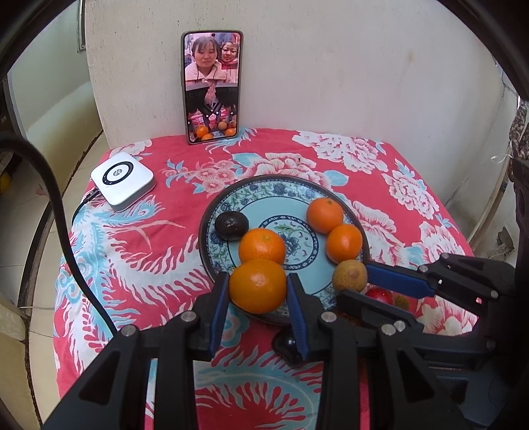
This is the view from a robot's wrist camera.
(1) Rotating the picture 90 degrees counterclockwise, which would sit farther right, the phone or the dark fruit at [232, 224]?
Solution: The dark fruit
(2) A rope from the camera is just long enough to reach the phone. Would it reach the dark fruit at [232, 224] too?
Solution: Yes
